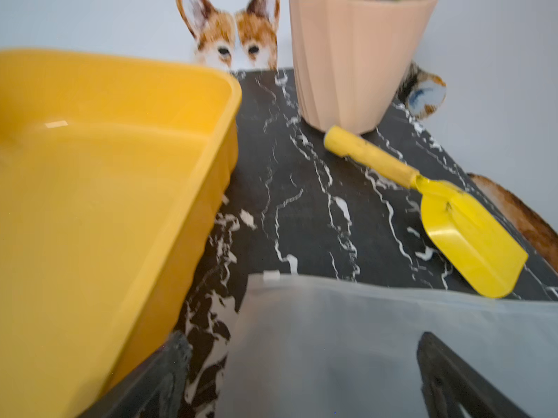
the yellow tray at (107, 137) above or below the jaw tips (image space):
Above
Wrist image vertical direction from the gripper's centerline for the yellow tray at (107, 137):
Up
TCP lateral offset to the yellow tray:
20.2 centimeters left
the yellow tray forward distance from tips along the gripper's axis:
18.2 centimeters
